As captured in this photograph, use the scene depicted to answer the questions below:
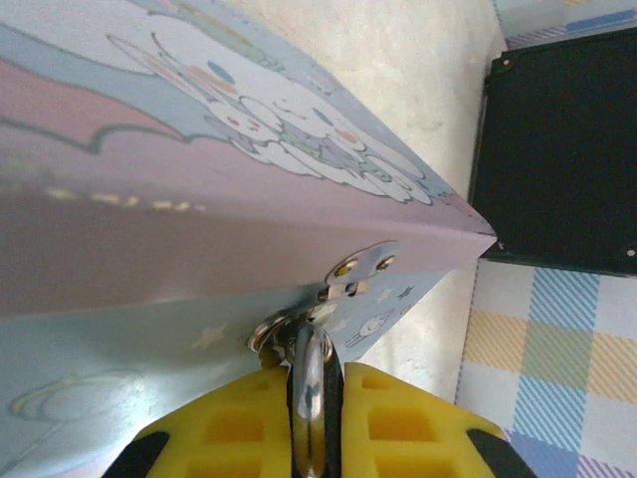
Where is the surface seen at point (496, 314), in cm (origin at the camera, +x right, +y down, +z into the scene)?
(31.1, 12.5, 65.9)

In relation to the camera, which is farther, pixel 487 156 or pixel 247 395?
pixel 487 156

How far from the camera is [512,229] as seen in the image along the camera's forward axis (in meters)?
0.512

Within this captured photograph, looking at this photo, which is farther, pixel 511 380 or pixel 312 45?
pixel 511 380

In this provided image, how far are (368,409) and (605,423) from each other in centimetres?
66.5

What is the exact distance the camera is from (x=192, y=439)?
0.062 m

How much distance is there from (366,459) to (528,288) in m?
0.680

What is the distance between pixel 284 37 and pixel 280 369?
0.725 ft

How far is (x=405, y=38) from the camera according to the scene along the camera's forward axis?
1.213 ft

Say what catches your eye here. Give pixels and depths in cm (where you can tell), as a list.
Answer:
- padlock [312,373]: 7.2 cm
- tin [200,149]

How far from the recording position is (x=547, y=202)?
49.0 cm

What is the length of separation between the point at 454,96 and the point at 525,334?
39.8 centimetres

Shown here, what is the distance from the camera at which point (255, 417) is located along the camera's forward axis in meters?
0.069

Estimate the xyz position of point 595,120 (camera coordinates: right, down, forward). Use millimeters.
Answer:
(345, -145, 471)

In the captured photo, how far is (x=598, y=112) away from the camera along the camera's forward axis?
1.542 feet

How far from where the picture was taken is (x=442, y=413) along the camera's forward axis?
0.069m

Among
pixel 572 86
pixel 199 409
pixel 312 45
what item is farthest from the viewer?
pixel 572 86

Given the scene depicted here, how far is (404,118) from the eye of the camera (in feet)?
1.255
